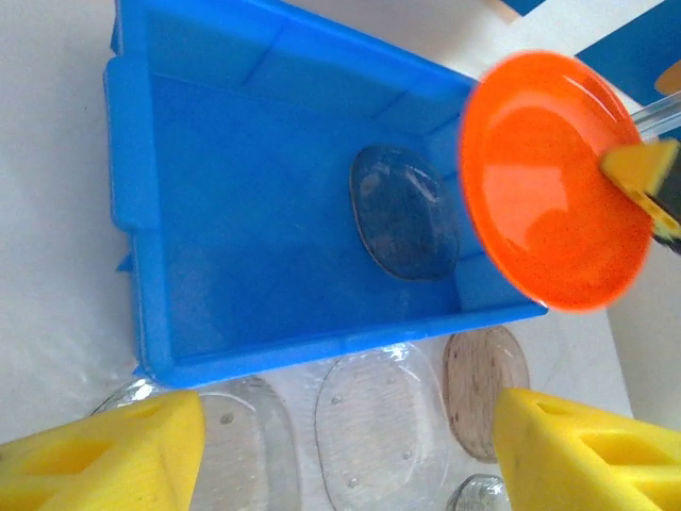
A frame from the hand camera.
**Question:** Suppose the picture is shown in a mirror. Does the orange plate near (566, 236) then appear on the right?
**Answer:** no

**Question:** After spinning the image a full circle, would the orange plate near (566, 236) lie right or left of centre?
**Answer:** right

